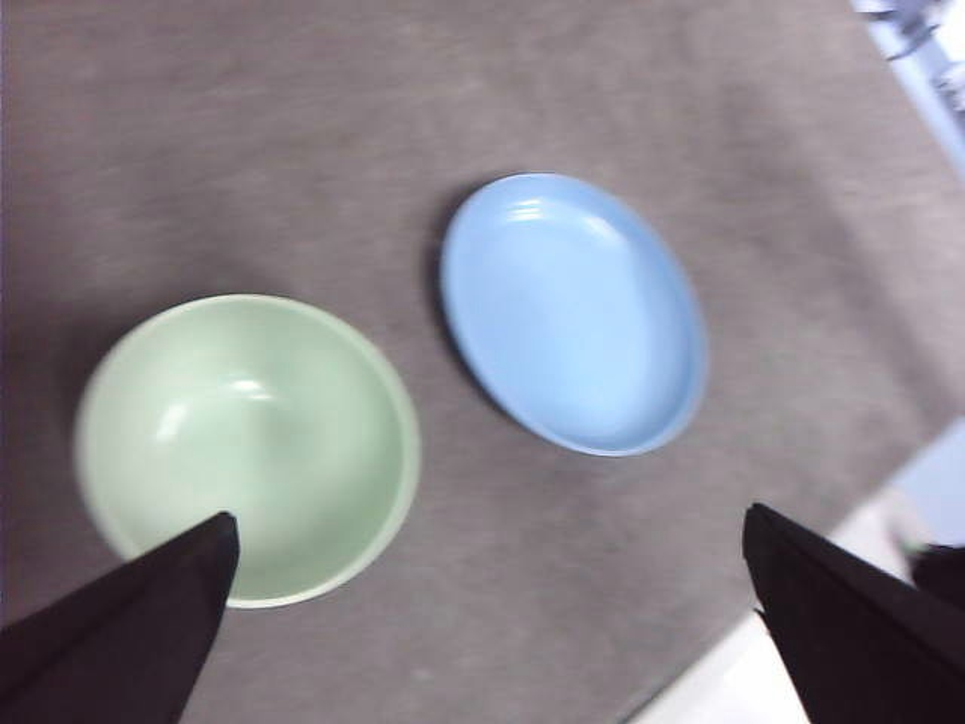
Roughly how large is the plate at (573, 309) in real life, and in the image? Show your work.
Real span ≈ 20.4 cm
Opposite edges: (481, 187), (664, 443)
Span in the image = √((664 − 481)² + (443 − 187)²) = 315 px
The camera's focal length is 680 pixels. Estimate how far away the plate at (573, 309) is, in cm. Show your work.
Depth = focal length × real span ÷ span in the image = 680 × 20.4 ÷ 315 = 44.0 cm
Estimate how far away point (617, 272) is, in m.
0.499
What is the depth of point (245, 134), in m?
0.405
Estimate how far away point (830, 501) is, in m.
0.533
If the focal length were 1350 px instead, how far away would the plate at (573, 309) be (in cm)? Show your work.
Depth = focal length × real span ÷ span in the image = 1350 × 20.4 ÷ 315 = 87.4 cm
